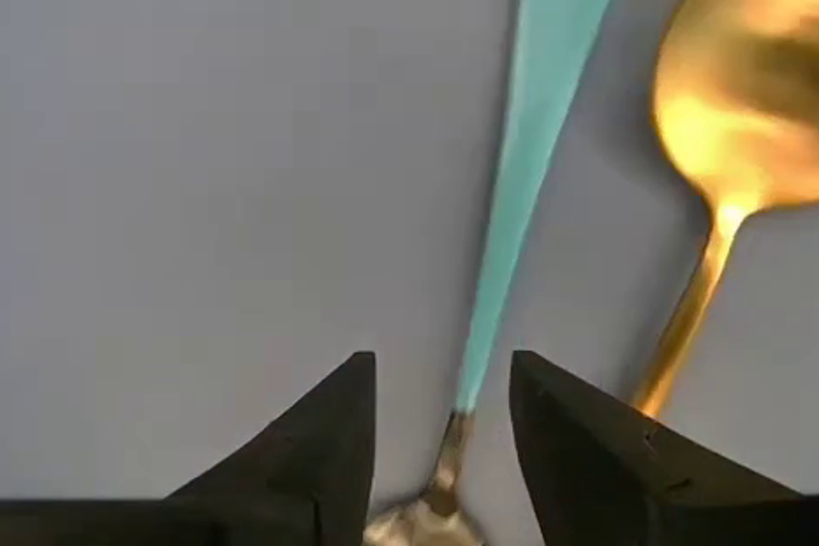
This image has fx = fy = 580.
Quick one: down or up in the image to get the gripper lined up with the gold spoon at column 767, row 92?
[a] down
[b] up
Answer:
[b] up
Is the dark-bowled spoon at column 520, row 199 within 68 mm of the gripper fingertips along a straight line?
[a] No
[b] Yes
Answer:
[b] Yes
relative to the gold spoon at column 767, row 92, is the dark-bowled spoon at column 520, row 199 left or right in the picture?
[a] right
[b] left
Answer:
[b] left
